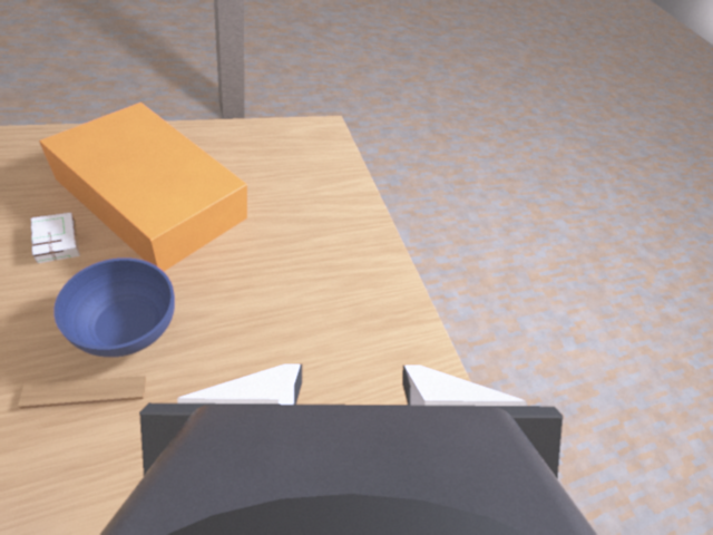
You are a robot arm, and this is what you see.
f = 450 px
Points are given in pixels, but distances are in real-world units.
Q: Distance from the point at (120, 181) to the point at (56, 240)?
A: 92 mm
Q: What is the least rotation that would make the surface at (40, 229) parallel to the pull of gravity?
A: 90°
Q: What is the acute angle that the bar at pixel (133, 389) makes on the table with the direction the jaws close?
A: 10°
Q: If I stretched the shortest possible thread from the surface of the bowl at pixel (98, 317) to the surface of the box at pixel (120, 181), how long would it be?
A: 18 mm
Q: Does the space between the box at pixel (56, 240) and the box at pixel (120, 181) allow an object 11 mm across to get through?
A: yes
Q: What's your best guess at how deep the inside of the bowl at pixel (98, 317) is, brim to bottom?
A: 42 mm
